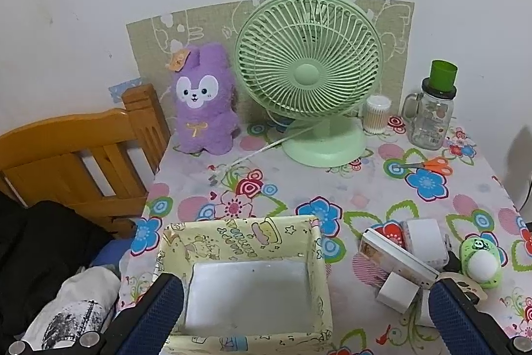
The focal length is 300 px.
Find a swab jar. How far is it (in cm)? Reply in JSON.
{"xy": [376, 113], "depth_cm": 61.0}
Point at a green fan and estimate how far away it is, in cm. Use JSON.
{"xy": [306, 75], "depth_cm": 39.0}
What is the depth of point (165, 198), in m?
0.52
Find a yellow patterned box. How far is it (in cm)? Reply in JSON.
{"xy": [248, 235], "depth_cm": 37.6}
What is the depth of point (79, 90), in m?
0.55
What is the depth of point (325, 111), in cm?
45.5
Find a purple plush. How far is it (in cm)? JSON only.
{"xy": [203, 99], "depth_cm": 53.6}
